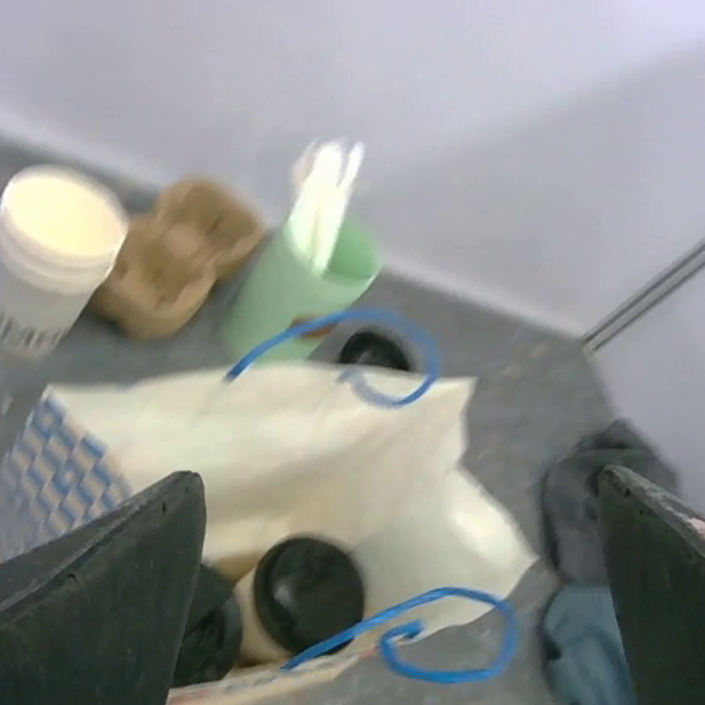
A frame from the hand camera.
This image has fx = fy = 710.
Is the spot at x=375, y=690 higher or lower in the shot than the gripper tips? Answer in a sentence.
The spot at x=375, y=690 is lower in the shot.
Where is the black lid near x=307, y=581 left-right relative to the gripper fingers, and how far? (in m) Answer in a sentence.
The left/right gap between the gripper fingers and the black lid near x=307, y=581 measures 0.069 m to the left.
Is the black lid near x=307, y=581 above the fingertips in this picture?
No.
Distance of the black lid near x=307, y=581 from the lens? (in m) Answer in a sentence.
Along the camera's viewing axis, the black lid near x=307, y=581 is 0.502 m out.
